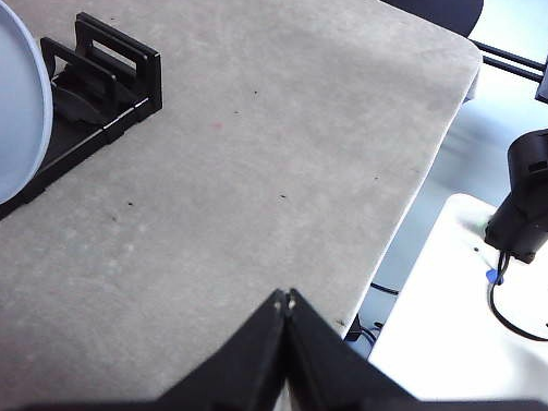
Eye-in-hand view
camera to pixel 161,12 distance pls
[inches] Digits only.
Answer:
29.8
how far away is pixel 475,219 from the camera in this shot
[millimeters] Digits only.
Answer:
580
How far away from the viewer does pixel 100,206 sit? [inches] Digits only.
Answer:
20.2
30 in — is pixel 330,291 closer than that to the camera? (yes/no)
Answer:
yes
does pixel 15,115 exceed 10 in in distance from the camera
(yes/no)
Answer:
yes
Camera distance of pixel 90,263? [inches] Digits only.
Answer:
18.4
